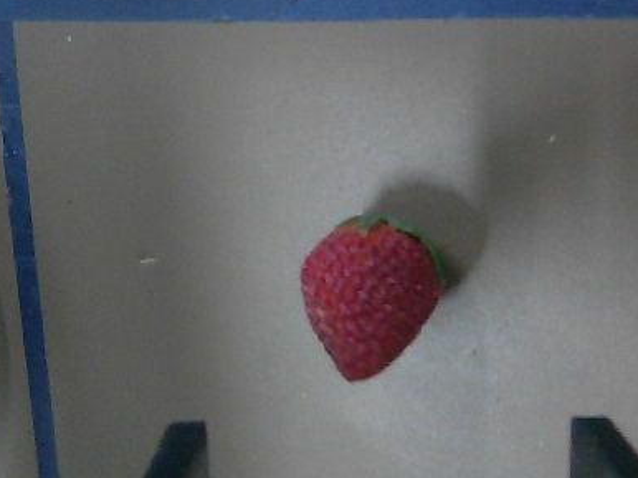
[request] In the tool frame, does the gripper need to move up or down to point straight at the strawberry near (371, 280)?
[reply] up
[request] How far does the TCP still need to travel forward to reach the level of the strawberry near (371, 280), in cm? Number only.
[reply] 1.0
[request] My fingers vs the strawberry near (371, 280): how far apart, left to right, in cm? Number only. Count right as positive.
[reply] -0.3
